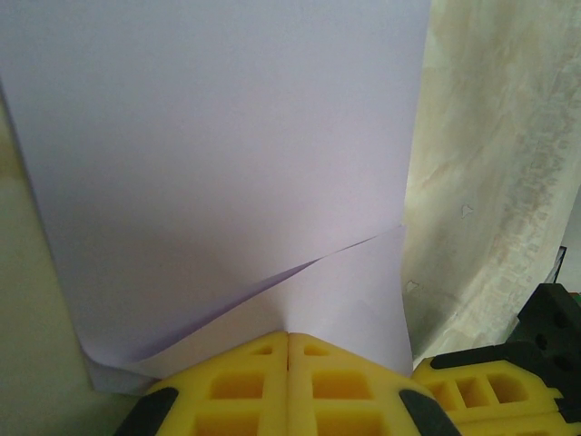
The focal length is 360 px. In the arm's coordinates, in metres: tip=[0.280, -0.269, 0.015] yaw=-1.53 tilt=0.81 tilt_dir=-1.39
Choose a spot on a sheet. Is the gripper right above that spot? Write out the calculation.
Sheet: pixel (226, 154)
Going straight down, the gripper lands at: (282, 347)
Offset right in the picture ≈ -0.016 m
Offset up in the picture ≈ 0.054 m
Picture right, in the arm's axes = (cos(yaw), sin(yaw)) = (cos(-1.53), sin(-1.53)) = (0.041, -0.999)
Picture up, in the arm's axes = (-sin(yaw), cos(yaw)) = (0.999, 0.041)
Move = offset right × picture right + offset up × picture up = -0.016 × (0.041, -0.999) + 0.054 × (0.999, 0.041) = (0.053, 0.018) m
Target = tip + move = (0.280, -0.269) + (0.053, 0.018) = (0.333, -0.251) m
Distance to move = √(0.053² + 0.018²) = 0.056 m
Lined up (within 0.02 m)? 0.056 ≥ 0.02, so no
